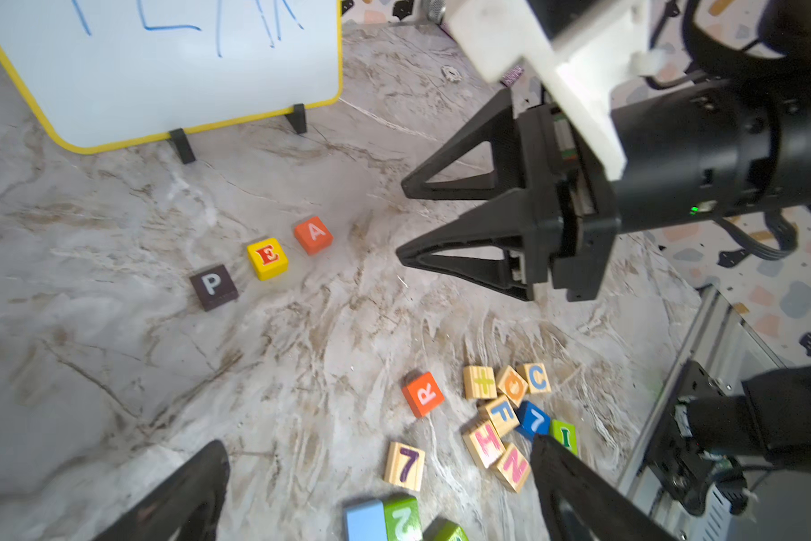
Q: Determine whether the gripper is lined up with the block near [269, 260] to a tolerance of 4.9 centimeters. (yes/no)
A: No
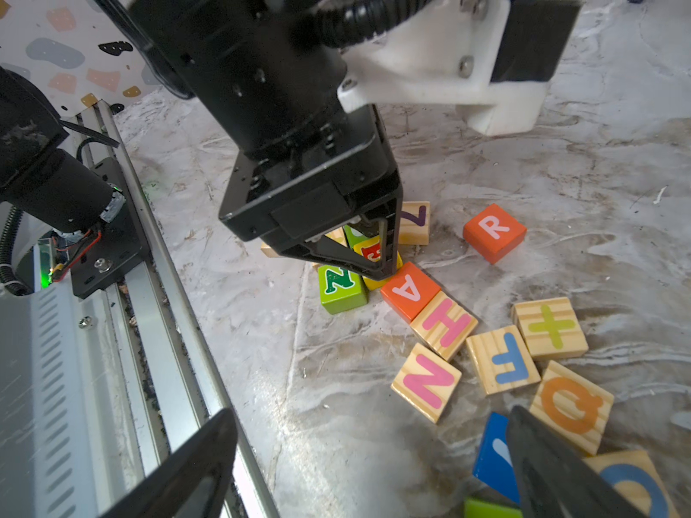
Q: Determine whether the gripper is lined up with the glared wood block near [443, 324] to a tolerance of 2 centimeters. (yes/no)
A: No
